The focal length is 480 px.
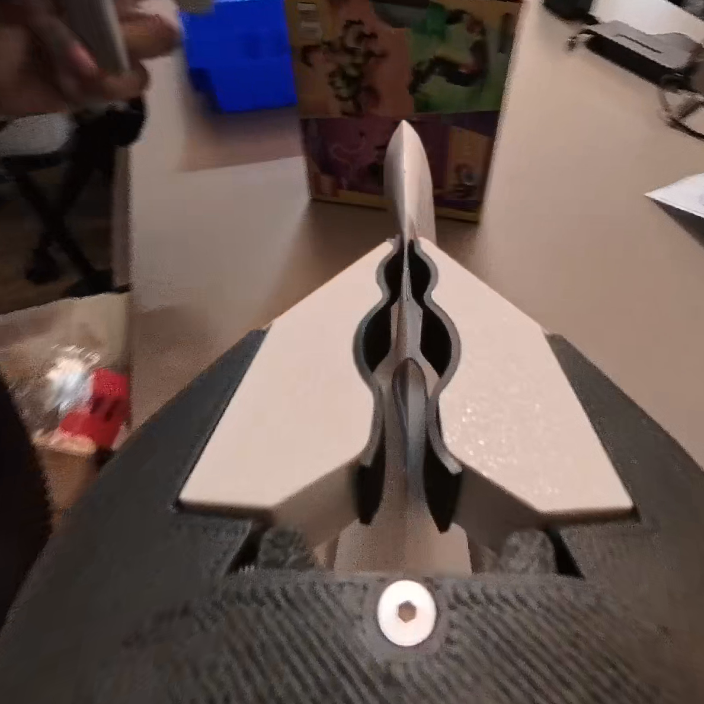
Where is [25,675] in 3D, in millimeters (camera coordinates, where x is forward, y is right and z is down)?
(59, -32, 32)

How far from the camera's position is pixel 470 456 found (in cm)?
7.2

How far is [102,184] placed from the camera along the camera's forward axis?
1.460 m

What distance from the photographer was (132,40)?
23.2cm

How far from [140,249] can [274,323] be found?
0.292 m

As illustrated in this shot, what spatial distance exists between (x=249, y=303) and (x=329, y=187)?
114 millimetres

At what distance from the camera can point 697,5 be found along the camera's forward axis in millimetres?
2148

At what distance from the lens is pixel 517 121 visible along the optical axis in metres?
0.432

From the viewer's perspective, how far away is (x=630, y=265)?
327 mm

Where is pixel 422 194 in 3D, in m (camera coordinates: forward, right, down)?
(0.165, 0.026, -0.058)

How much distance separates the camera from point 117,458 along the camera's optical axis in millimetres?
78

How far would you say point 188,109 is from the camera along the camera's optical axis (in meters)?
0.451

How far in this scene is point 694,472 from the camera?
0.066 meters

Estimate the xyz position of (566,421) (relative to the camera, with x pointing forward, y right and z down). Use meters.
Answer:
(0.075, 0.035, 0.010)
